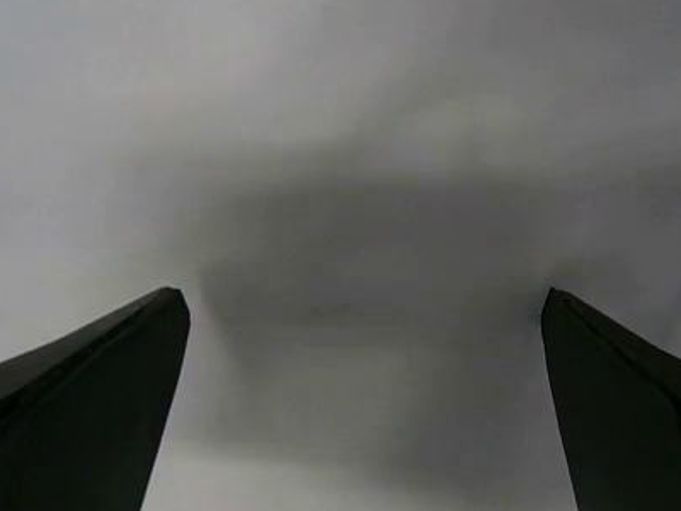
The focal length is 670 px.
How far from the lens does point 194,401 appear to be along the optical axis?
18.0 cm

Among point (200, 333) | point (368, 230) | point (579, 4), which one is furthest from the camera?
point (200, 333)

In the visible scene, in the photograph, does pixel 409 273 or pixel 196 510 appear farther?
pixel 196 510

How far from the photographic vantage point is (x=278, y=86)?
138 millimetres

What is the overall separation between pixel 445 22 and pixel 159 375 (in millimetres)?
89

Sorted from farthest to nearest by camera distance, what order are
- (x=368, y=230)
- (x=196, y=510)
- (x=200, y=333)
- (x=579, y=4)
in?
(x=196, y=510) → (x=200, y=333) → (x=368, y=230) → (x=579, y=4)

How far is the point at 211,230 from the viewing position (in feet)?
0.51

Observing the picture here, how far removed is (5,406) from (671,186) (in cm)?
12.1

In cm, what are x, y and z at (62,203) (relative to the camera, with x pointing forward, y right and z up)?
(16.1, -6.5, 1.2)

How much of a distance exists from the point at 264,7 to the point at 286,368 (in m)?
0.09

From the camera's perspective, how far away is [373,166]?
141mm

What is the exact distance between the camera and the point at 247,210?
0.15 meters

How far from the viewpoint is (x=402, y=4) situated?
125 mm

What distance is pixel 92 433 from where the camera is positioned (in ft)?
0.35

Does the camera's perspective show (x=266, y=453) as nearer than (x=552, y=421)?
No

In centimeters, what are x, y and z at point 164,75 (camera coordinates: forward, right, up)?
(14.2, -3.7, 3.8)

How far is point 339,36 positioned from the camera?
0.13 metres

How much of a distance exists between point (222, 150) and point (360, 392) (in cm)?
6.8

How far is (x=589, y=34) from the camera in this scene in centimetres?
12.1

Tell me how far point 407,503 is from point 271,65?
11.9cm

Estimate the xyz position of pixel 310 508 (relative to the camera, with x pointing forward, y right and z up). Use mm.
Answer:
(189, -8, -70)

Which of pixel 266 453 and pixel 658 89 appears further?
pixel 266 453

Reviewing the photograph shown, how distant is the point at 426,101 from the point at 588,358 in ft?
0.19
